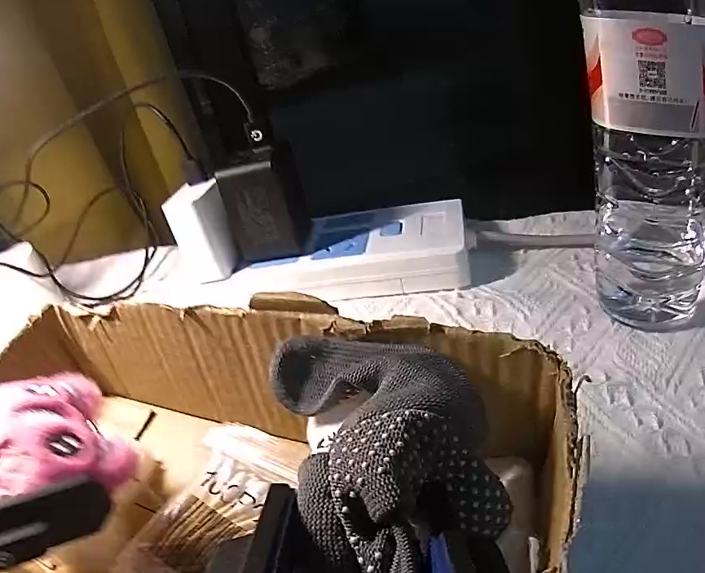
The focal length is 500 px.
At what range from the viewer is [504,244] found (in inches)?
12.50

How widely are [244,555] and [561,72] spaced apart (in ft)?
2.38

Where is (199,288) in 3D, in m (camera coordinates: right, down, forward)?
(-0.102, -0.001, 0.324)

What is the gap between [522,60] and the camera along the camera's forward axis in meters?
0.62

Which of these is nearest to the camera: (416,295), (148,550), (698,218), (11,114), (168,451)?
(148,550)

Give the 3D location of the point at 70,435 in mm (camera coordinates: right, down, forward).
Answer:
(-112, 55, 170)

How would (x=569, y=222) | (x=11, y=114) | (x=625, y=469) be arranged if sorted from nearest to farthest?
(x=625, y=469) < (x=569, y=222) < (x=11, y=114)

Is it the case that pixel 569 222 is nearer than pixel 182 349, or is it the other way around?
pixel 182 349

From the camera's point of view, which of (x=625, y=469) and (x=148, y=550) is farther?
(x=625, y=469)

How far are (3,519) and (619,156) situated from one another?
257 millimetres

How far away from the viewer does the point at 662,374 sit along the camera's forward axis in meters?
0.20

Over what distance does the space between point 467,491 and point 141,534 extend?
0.12 m

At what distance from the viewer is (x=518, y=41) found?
0.61 m

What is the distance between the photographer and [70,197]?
19.28 inches

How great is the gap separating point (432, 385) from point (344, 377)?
1.16 inches

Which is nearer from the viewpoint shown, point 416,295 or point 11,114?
point 416,295

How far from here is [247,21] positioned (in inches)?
24.51

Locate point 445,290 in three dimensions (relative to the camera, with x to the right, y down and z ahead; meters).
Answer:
(0.055, 0.002, 0.295)

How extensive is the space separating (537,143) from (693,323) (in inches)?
20.49

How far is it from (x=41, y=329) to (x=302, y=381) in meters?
0.18

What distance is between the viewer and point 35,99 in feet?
1.40

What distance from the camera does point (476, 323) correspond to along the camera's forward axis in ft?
0.85

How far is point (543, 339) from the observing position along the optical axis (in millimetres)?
240
